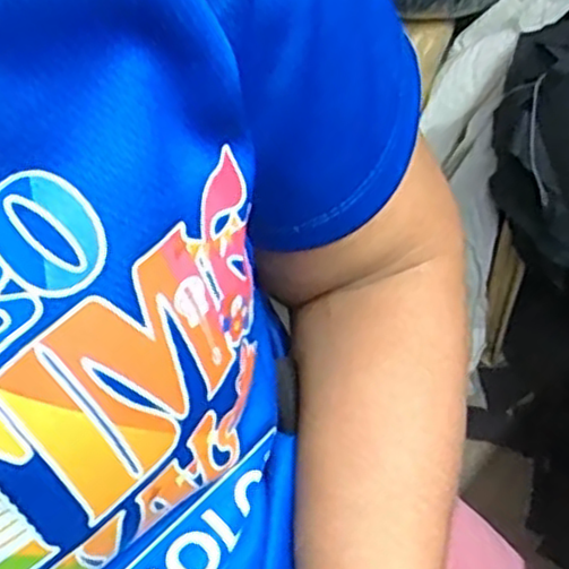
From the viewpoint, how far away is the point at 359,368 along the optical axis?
0.30 m

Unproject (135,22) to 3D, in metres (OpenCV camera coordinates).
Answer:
(-0.030, -0.053, 0.173)

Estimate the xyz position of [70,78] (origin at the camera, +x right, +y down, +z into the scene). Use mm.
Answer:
(-42, -41, 169)

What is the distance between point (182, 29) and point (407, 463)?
173 mm

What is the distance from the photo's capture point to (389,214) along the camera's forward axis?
0.30 metres

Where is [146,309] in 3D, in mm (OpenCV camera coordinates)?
(-31, 6, 184)

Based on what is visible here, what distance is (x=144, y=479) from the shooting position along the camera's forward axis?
0.19 metres

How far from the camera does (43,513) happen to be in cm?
17.3

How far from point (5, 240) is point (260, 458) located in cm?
11.5

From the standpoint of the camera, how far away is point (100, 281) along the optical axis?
178 millimetres

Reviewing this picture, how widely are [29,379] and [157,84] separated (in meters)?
0.07

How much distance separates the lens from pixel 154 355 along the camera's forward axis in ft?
0.61

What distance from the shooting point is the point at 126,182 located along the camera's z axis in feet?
0.60

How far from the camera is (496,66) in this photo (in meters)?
1.08

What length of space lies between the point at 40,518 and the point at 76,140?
81mm

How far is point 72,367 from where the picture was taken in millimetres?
174
